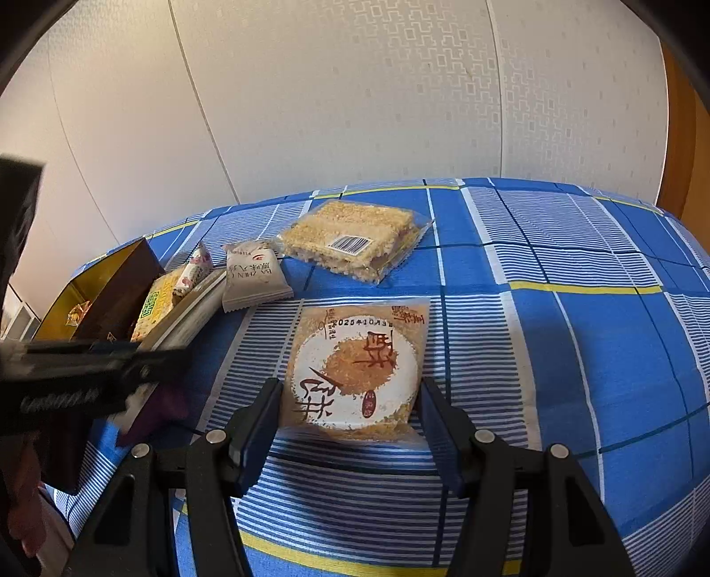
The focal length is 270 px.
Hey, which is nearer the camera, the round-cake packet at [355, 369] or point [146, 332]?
round-cake packet at [355, 369]
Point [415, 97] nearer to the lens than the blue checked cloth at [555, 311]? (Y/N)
N
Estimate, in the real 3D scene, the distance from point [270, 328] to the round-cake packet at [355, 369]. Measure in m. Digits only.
0.082
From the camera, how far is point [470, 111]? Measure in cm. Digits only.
24.2
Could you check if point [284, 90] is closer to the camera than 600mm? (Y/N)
Y
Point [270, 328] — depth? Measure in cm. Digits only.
17.5
